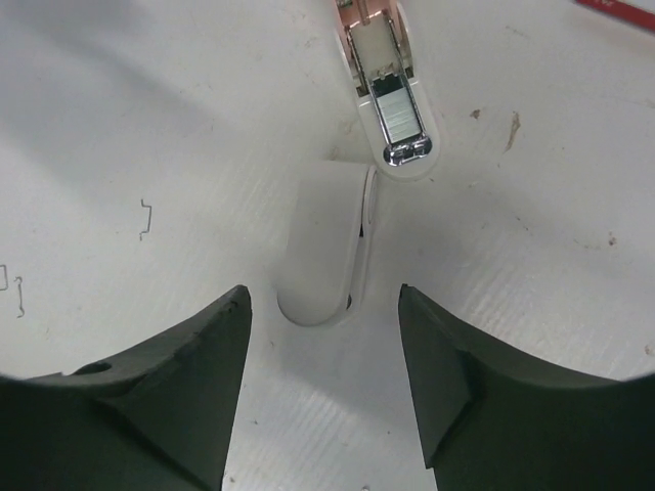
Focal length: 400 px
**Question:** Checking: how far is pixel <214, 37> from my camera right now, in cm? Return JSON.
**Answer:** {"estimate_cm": 18.3}

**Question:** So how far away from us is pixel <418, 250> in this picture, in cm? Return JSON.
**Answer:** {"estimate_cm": 16.5}

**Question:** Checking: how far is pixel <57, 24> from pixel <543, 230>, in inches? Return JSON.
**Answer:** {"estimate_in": 9.8}

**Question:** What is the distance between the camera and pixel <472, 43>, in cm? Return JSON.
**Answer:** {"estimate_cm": 16.3}

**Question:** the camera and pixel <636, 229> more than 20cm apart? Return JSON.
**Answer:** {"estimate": false}

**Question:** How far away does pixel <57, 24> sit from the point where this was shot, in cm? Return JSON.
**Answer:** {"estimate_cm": 19.8}

